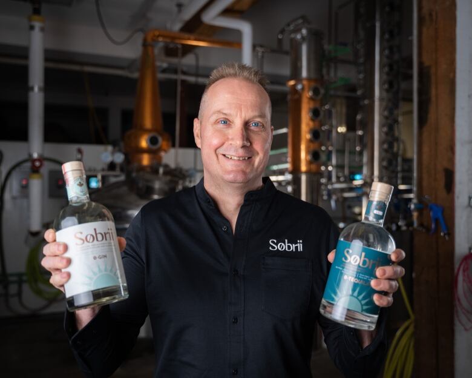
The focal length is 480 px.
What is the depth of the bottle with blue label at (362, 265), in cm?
95.6
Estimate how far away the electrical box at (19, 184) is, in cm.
485.9
